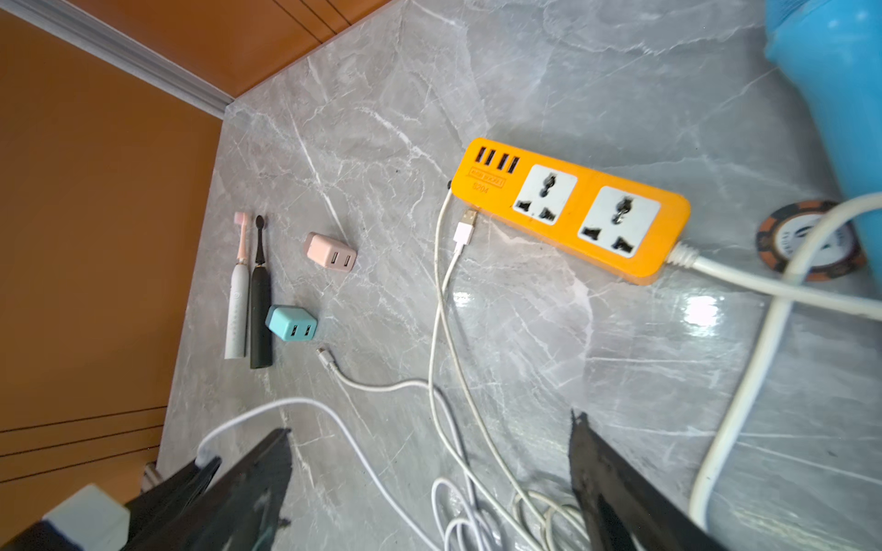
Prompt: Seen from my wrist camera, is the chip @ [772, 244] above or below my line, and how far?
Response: 0.9 inches up.

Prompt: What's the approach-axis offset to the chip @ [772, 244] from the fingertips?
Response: 3.8 inches.

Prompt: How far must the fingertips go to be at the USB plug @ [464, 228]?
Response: 8.0 inches.

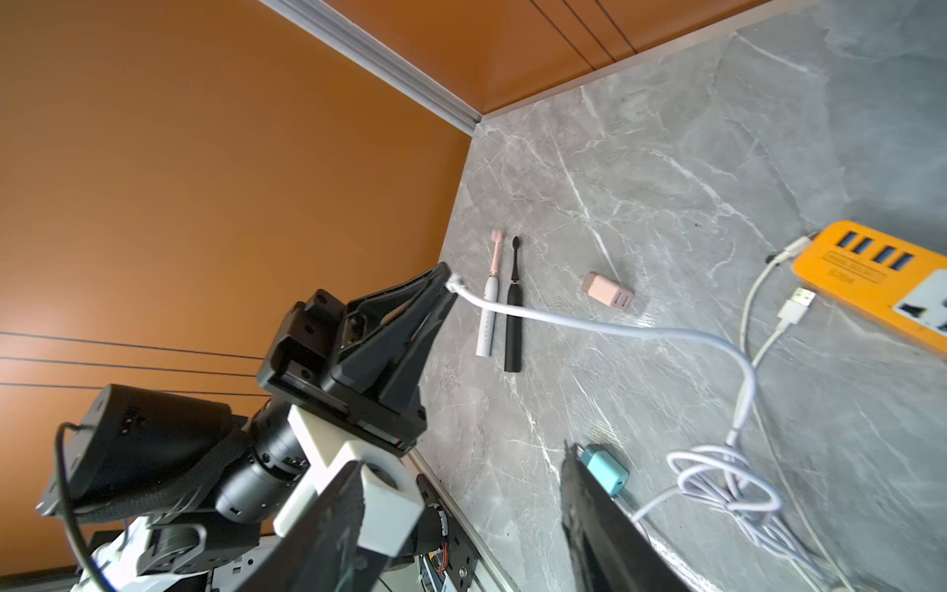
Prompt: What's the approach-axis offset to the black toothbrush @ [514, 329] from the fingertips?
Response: 15.3 inches.

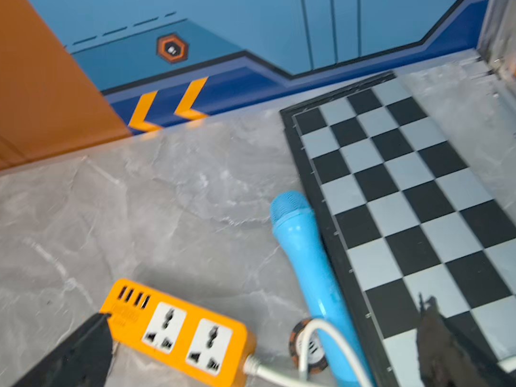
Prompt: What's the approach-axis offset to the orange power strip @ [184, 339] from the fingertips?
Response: 4.9 inches.

